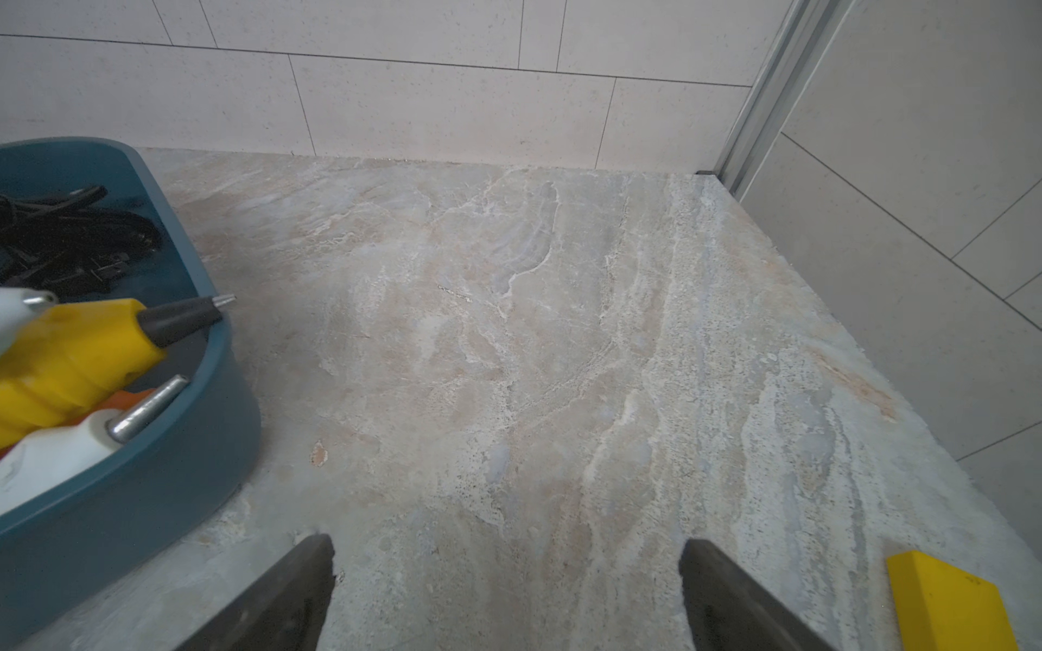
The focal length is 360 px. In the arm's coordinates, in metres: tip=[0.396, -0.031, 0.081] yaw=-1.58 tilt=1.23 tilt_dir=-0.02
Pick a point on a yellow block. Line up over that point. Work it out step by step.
Yellow block: at (931, 584)
Spot straight below the gripper: (497, 611)
Gap right in the image ≈ 0.177 m
Gap up in the image ≈ 0.011 m
Image right, in the arm's axes = (cos(yaw), sin(yaw)) = (cos(-1.58), sin(-1.58)) = (-0.009, -1.000)
Image up, in the arm's axes = (-sin(yaw), cos(yaw)) = (1.000, -0.009)
Move = gap right · image right + gap up · image up = 0.177 · (-0.009, -1.000) + 0.011 · (1.000, -0.009) = (0.009, -0.177) m
Target = tip + move = (0.396, -0.031) + (0.009, -0.177) = (0.405, -0.208) m
Distance to move = √(0.009² + (-0.177)²) = 0.177 m
Lined up before moving (within 0.02 m)? 0.177 ≥ 0.02, so no
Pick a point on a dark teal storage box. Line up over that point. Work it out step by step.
Dark teal storage box: at (77, 536)
Spot straight below the gripper: (497, 611)
Gap right in the image ≈ -0.129 m
Gap up in the image ≈ 0.007 m
Image right, in the arm's axes = (cos(yaw), sin(yaw)) = (cos(-1.58), sin(-1.58)) = (-0.009, -1.000)
Image up, in the arm's axes = (-sin(yaw), cos(yaw)) = (1.000, -0.009)
Move = gap right · image right + gap up · image up = -0.129 · (-0.009, -1.000) + 0.007 · (1.000, -0.009) = (0.008, 0.129) m
Target = tip + move = (0.396, -0.031) + (0.008, 0.129) = (0.404, 0.098) m
Distance to move = √(0.008² + 0.129²) = 0.129 m
Lined up before moving (within 0.02 m)? 0.129 ≥ 0.02, so no
